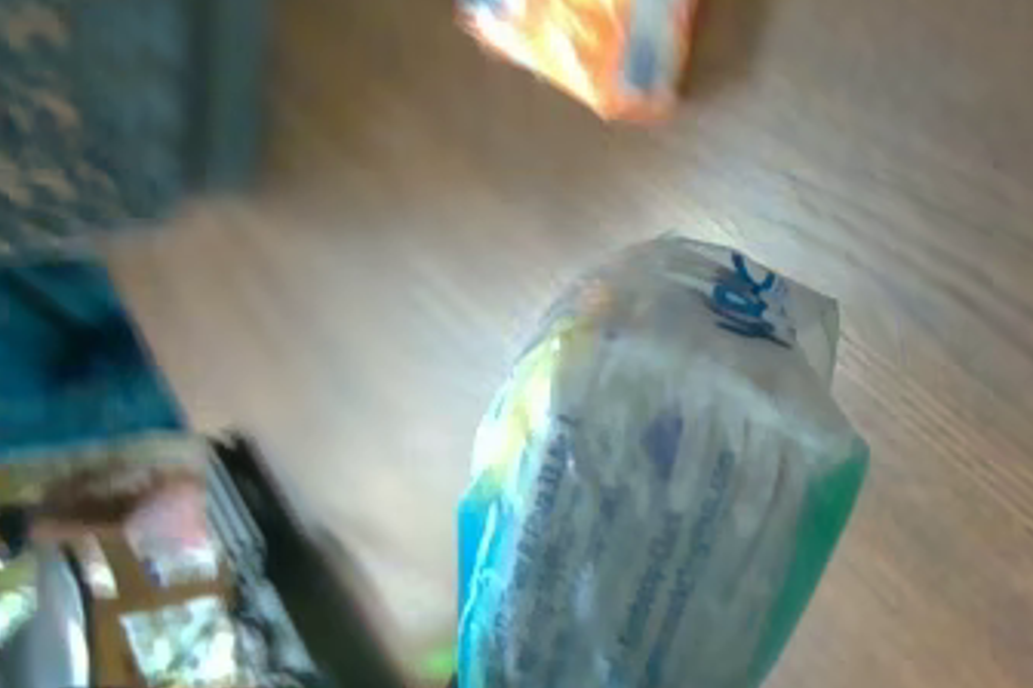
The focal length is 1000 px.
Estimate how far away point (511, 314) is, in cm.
35.7
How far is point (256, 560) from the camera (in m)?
0.54
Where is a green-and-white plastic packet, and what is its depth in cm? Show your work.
Position in the image: (671, 449)
Edge pixels: (472, 482), (781, 640)
Size in the image = sqrt((781 - 472)^2 + (640 - 482)^2) = 347 px
Physical size ≈ 2.6 cm
Depth = focal length * physical size / size in the image = 1000 * 2.6 / 347 = 7.5 cm
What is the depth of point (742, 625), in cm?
7.2
